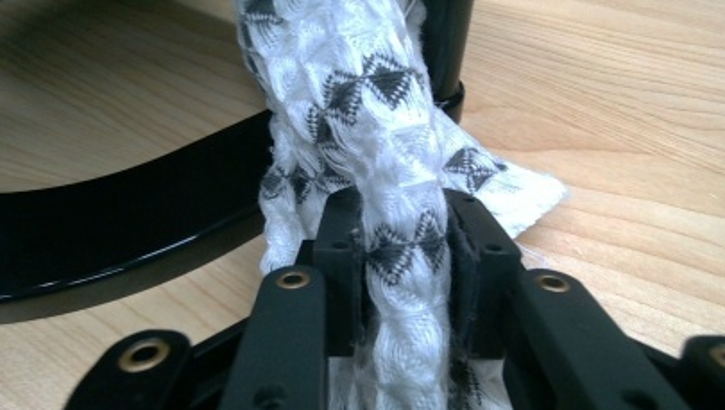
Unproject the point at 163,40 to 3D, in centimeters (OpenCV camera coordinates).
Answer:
(-9.5, -7.9, 18.6)

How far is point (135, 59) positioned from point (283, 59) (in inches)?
4.90

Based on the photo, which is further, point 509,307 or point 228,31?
point 228,31

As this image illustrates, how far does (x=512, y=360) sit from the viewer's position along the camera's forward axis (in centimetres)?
7.2

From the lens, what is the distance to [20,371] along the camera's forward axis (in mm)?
104

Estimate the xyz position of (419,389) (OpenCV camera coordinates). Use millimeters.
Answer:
(11, 35, 74)

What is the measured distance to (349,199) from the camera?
0.297 ft

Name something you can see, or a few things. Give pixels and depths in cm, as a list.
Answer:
- white cloth (366,92): 8.1 cm

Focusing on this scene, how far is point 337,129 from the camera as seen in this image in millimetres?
85

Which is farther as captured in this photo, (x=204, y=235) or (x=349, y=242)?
(x=204, y=235)

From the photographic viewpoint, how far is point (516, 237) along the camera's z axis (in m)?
0.106

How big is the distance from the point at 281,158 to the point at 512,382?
0.075m

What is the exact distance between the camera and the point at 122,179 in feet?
0.437

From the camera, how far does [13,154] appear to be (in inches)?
5.79

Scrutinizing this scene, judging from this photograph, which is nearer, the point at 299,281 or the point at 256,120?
the point at 299,281

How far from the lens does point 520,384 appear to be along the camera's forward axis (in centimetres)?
6.8

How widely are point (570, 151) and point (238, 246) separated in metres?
0.121

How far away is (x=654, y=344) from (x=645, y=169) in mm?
64
